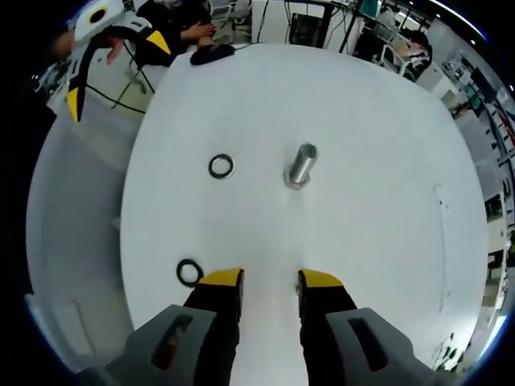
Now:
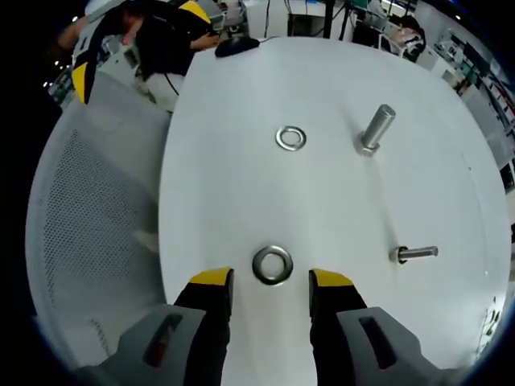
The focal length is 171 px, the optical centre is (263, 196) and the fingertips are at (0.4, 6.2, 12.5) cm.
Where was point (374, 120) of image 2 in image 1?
[297, 159]
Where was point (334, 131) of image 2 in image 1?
[267, 161]
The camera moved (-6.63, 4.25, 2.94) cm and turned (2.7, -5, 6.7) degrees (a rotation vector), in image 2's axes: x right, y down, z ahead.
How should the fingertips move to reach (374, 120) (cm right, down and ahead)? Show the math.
Same point in image 1: (297, 159)
Lens distortion: too large to triangulate
Depth by eye ≈ 13.2 cm
Right of the camera ≈ 11.1 cm
Down from the camera ≈ -7.7 cm
Offset = (right, down, depth) - fingertips = (11.1, -7.7, 13.2) - (0.4, 6.2, 12.5) = (10.7, -13.9, 0.7) cm
Between the fingers? no
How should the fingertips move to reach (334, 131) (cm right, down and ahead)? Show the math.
Same point in image 1: (267, 161)
Lens distortion: too large to triangulate
Depth by eye ≈ 18.3 cm
Right of the camera ≈ 8.5 cm
Down from the camera ≈ -7.9 cm
Offset = (right, down, depth) - fingertips = (8.5, -7.9, 18.3) - (0.4, 6.2, 12.5) = (8.1, -14.1, 5.8) cm
Between the fingers? no
